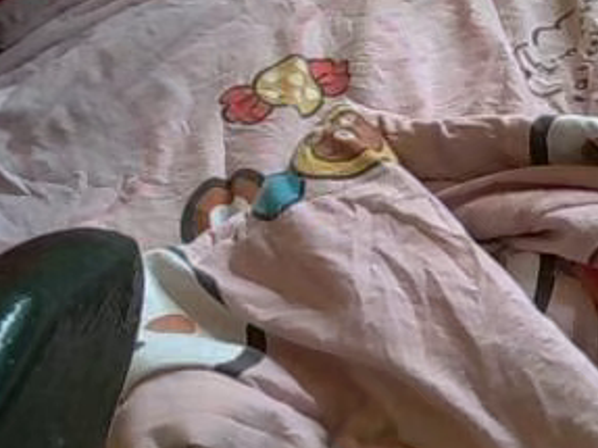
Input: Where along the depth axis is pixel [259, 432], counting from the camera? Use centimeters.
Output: 38.7 centimeters
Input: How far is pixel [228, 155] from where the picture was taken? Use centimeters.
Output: 62.9 centimeters
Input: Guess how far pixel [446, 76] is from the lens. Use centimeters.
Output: 65.1 centimeters
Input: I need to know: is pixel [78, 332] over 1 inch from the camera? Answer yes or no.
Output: yes
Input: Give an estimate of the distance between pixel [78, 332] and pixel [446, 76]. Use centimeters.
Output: 59.8 centimeters
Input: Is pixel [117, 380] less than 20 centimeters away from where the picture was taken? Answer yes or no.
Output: yes
